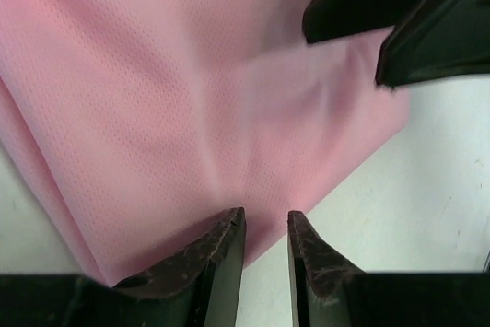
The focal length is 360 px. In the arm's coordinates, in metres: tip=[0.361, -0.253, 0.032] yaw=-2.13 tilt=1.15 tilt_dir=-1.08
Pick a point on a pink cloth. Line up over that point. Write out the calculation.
Pink cloth: pixel (162, 98)
Going straight down, the gripper lands at: (249, 217)
Gap right in the image ≈ -0.043 m
Gap up in the image ≈ 0.043 m
Image right, in the arm's axes = (cos(yaw), sin(yaw)) = (cos(-2.13), sin(-2.13)) = (-0.531, -0.848)
Image up, in the arm's axes = (-sin(yaw), cos(yaw)) = (0.848, -0.531)
Move = gap right × image right + gap up × image up = -0.043 × (-0.531, -0.848) + 0.043 × (0.848, -0.531) = (0.059, 0.014) m
Goal = tip + move = (0.361, -0.253) + (0.059, 0.014) = (0.420, -0.239) m
Distance to move = √(0.059² + 0.014²) = 0.061 m
Already lined up (within 0.02 m)? 0.061 ≥ 0.02, so no
